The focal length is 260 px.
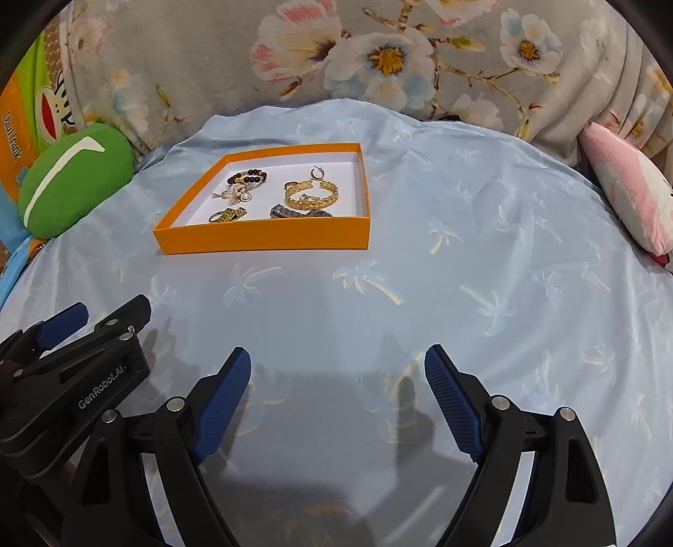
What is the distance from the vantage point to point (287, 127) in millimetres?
396

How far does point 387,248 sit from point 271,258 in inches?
3.84

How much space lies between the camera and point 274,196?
288 millimetres

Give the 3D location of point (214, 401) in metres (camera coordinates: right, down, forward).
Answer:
(-0.040, 0.038, 0.071)

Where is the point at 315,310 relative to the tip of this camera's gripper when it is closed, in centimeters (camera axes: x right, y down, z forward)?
(-1.6, -1.8, 4.3)

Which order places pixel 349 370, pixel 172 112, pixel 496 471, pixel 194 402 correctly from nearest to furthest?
1. pixel 496 471
2. pixel 194 402
3. pixel 349 370
4. pixel 172 112

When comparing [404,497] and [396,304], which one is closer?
[404,497]

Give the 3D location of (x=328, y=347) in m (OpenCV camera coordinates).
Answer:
(-0.006, 0.038, 0.152)

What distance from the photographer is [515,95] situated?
344 millimetres

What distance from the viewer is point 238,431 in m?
0.114

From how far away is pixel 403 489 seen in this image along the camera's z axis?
0.092 metres

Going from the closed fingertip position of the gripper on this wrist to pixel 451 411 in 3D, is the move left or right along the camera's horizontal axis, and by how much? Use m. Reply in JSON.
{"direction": "right", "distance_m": 0.039}

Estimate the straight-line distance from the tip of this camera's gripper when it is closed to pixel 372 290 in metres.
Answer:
0.067

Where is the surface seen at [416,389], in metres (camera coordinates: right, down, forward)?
(0.043, 0.058, 0.130)

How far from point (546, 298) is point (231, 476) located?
0.255 meters

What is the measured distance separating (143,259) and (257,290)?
155 mm

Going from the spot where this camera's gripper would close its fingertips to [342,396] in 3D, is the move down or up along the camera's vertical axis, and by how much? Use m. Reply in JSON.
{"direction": "down", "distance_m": 0.024}

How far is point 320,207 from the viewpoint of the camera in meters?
0.263

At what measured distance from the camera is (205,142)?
410 mm

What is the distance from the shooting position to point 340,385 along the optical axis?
135 millimetres

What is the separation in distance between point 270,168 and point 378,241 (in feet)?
0.740

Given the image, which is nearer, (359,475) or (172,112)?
(359,475)

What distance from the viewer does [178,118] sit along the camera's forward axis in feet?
1.354

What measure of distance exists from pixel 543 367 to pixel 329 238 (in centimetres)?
18.8

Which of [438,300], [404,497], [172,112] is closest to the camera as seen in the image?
[404,497]

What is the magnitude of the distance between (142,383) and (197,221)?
196 mm
